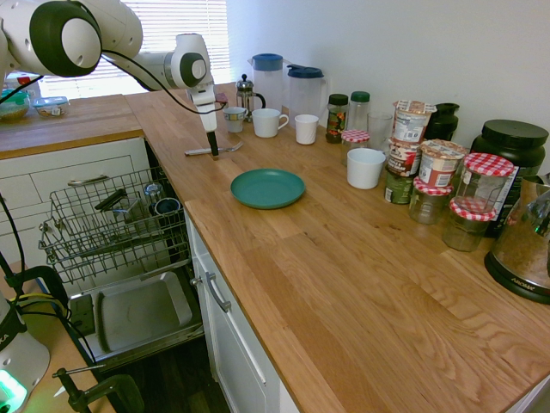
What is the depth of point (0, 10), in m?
0.479
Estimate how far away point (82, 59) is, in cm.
50.5
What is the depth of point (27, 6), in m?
0.474
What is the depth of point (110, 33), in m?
0.609
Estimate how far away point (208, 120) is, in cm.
95.5
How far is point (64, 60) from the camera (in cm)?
48.7
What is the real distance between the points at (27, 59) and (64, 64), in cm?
6.1
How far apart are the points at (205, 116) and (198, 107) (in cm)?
3.2
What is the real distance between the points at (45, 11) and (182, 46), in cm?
43.4
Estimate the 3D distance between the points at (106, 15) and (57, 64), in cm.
16.0
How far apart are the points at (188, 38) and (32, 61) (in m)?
0.468
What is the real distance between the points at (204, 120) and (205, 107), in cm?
3.9
